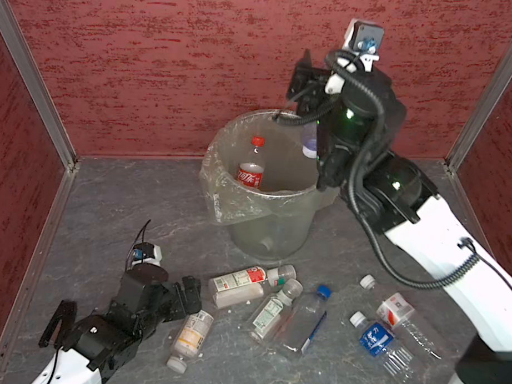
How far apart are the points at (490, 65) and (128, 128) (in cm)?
99.1
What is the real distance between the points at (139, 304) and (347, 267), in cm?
58.2
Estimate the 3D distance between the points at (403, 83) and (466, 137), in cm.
29.1
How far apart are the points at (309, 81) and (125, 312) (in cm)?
42.0
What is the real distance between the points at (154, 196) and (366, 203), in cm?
81.1
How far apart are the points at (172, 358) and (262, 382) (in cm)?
19.5
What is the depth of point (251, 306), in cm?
93.5
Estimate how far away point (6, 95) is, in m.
0.964
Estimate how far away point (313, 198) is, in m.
0.895
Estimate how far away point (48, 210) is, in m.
1.177
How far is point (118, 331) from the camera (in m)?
0.577
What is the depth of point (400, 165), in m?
0.468
